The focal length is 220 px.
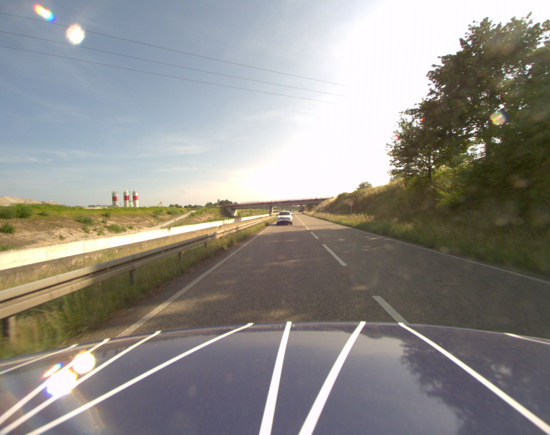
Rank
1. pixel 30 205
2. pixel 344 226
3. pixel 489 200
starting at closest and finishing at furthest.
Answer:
pixel 489 200, pixel 344 226, pixel 30 205

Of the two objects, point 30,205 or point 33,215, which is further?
point 30,205

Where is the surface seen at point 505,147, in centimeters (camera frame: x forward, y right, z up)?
(910, 1049, 315)

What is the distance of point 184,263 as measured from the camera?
701 cm

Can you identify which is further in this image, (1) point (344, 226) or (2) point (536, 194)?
(1) point (344, 226)

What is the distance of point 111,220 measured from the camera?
63.9m

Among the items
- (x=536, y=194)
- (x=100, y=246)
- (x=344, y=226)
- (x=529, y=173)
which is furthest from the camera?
(x=100, y=246)

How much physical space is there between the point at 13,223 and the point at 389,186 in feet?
193

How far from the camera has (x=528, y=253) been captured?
5.15 meters

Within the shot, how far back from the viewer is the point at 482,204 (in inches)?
428

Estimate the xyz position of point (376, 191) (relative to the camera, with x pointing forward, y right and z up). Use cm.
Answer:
(3389, 1651, 418)

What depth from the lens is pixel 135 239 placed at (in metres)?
45.7

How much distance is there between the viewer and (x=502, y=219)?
8960 mm

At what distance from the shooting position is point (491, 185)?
10.6 metres

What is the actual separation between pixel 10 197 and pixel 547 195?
79319mm

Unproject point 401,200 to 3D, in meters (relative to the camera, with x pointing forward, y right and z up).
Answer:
(21.41, 13.10, 1.79)

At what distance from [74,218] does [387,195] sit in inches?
2568

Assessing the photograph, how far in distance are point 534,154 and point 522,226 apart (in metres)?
2.98

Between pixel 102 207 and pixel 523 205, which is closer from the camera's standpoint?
pixel 523 205

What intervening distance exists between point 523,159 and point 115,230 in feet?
227

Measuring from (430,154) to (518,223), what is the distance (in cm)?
1107

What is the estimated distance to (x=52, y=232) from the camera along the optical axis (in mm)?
42180

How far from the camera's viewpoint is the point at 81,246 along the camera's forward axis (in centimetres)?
3441
